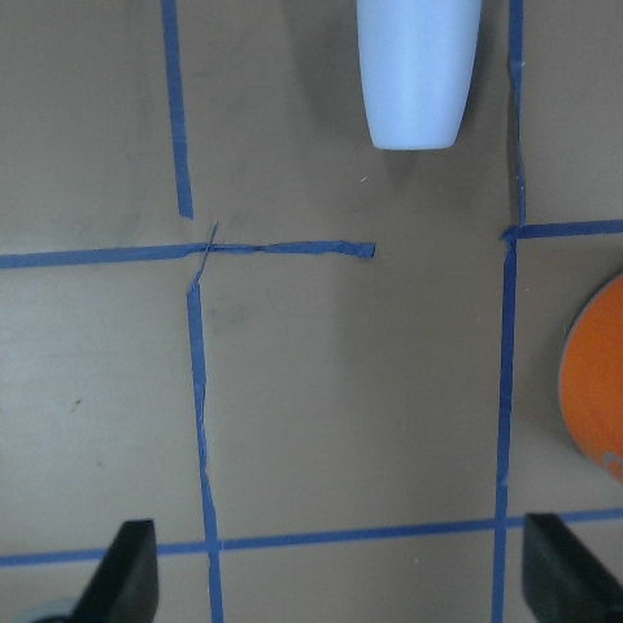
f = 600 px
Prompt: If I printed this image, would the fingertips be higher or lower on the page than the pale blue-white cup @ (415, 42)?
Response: lower

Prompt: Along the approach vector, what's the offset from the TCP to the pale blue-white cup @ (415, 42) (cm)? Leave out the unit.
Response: 21.8

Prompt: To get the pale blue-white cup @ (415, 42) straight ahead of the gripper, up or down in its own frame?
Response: up

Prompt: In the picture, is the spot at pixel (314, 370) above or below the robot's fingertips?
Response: above

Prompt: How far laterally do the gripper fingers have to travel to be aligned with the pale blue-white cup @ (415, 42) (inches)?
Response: 2.4 to the right

